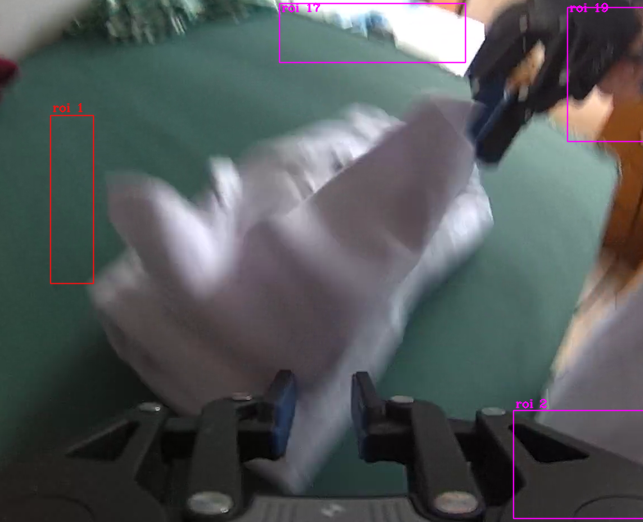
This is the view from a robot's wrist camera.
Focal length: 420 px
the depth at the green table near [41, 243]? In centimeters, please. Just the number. 24.9
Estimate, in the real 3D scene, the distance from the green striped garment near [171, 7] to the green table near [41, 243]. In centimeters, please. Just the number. 43.7
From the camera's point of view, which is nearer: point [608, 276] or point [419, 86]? point [419, 86]
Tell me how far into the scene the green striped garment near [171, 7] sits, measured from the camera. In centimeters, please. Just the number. 50.2
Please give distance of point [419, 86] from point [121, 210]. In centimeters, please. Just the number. 39.3
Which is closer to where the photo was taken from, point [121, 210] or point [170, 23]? point [121, 210]
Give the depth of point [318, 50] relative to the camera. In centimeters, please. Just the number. 48.9
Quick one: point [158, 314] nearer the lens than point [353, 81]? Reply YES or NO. YES
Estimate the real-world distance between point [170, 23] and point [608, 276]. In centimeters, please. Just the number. 163.0
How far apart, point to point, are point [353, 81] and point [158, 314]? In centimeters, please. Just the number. 36.0
